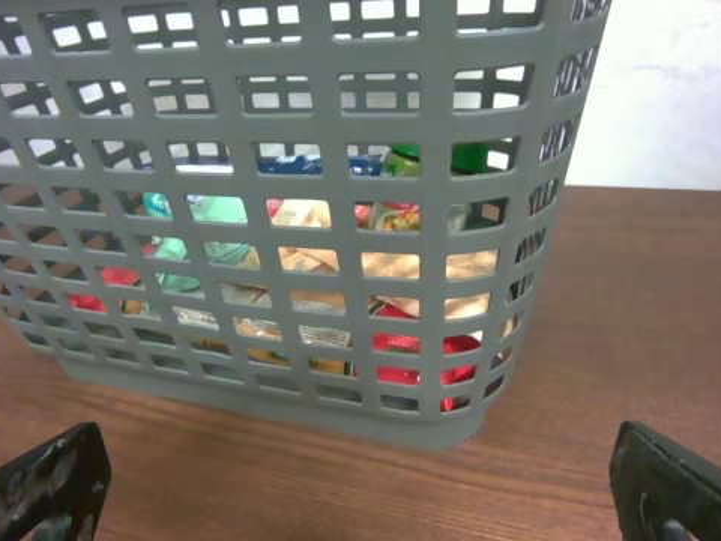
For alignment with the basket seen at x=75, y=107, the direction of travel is left.
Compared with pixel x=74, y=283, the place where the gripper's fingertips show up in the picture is lower.
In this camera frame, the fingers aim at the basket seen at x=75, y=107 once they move up.
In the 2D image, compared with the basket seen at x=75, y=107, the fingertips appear lower.
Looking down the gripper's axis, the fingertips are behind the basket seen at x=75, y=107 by 11.5 cm.
